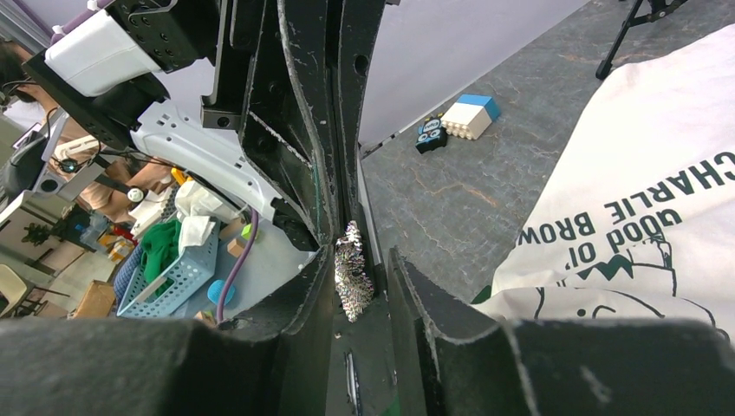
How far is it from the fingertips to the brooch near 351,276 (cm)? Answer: Approximately 1.0 cm
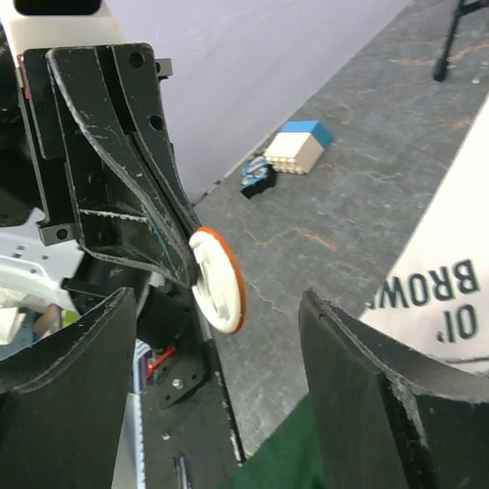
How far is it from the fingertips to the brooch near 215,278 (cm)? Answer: Approximately 1.8 cm
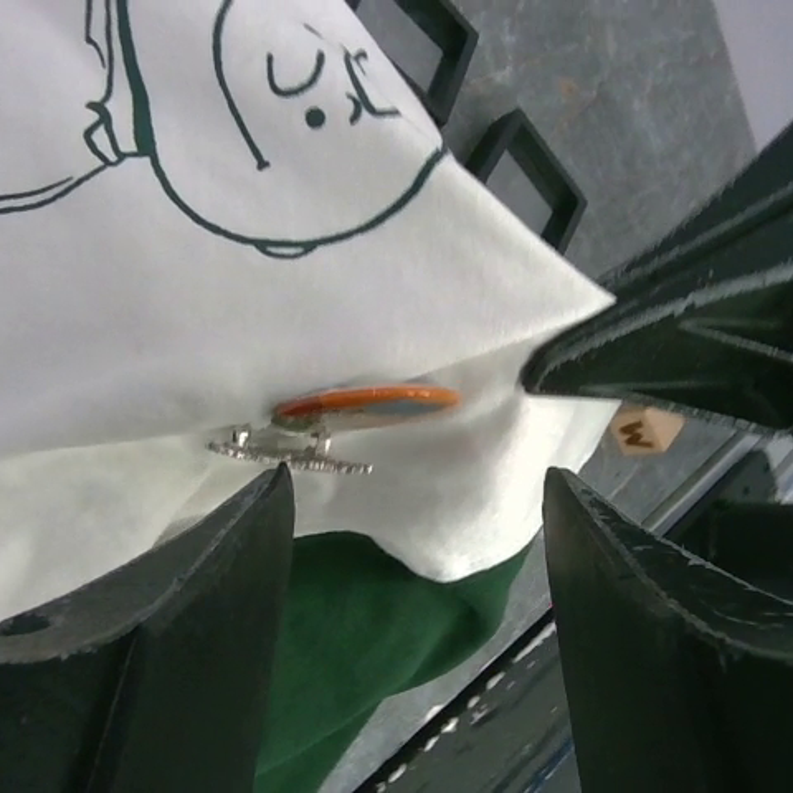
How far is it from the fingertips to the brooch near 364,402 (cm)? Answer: Approximately 2.5 cm
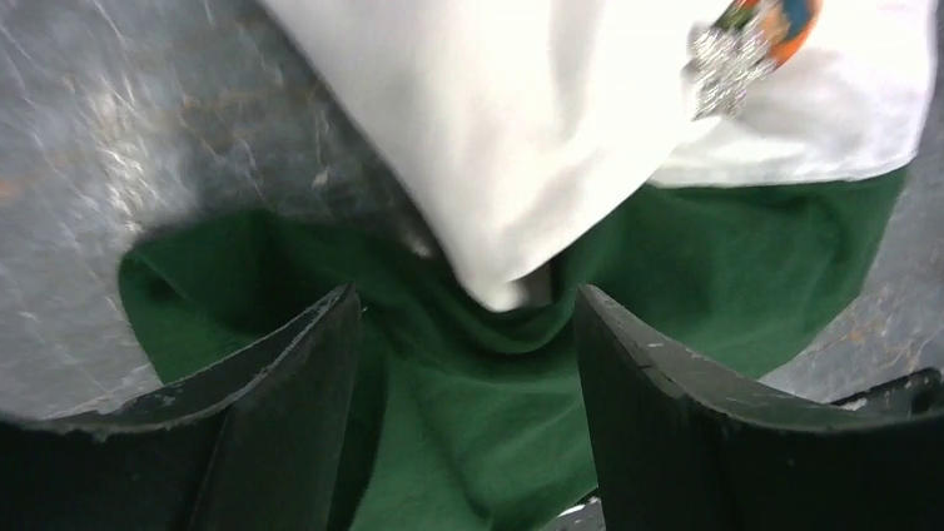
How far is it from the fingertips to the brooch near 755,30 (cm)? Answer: Approximately 15.3 cm
